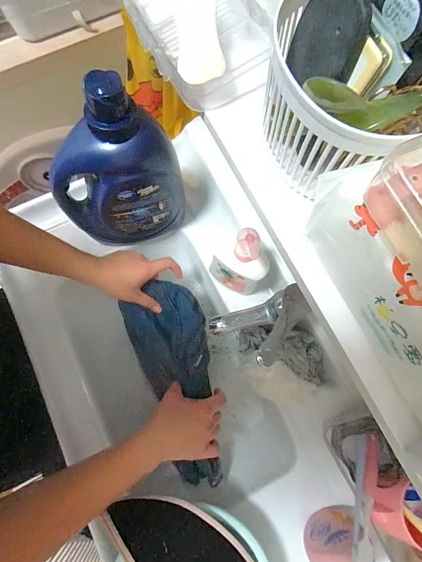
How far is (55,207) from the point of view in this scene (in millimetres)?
568

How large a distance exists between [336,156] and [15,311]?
547mm

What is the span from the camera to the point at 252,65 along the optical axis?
23.1 centimetres

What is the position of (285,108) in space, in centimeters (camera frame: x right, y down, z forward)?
(4.4, -10.1, 17.8)

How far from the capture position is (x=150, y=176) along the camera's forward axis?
0.419 metres

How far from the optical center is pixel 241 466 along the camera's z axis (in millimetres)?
553

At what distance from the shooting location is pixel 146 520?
429mm

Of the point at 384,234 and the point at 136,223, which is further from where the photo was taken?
the point at 136,223

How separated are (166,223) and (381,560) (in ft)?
2.045

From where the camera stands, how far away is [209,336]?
64.9cm

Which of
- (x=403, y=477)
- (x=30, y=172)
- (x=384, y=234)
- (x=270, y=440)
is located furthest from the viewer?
(x=30, y=172)

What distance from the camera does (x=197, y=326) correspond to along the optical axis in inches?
21.08

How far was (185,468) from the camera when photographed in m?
0.537

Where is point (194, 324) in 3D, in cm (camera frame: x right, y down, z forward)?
(-2.9, 7.7, 53.6)

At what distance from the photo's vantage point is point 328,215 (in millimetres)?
176

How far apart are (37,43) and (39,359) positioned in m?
0.647

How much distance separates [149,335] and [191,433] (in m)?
0.179

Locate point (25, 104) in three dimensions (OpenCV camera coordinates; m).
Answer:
(-0.426, -0.406, 0.699)

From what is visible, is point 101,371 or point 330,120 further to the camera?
point 101,371

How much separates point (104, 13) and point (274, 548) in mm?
1078

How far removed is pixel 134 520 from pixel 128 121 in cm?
52.9

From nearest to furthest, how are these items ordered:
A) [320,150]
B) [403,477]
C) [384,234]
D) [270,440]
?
[384,234] → [320,150] → [403,477] → [270,440]

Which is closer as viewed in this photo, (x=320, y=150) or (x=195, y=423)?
(x=320, y=150)
